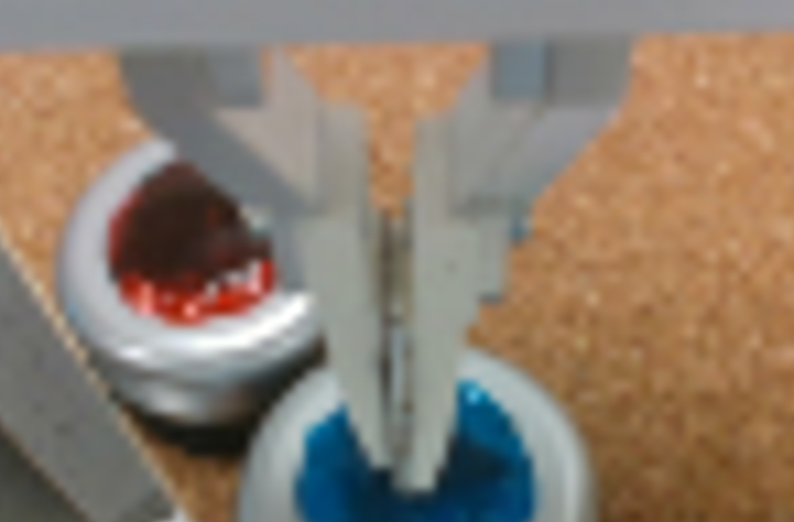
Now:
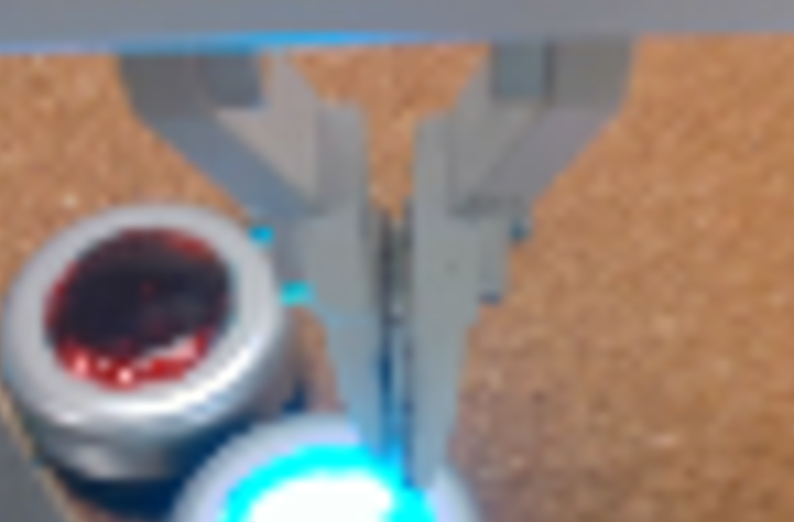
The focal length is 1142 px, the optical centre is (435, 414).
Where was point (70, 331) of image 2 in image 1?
[134, 263]
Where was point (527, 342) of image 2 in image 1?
[629, 251]
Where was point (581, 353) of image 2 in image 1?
[691, 261]
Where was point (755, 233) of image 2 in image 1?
out of view
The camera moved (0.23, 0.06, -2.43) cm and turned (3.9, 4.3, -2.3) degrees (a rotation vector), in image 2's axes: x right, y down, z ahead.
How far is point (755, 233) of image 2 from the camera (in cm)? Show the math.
Match in image 1: out of view, so can't triangulate
Depth ≈ 32.6 cm
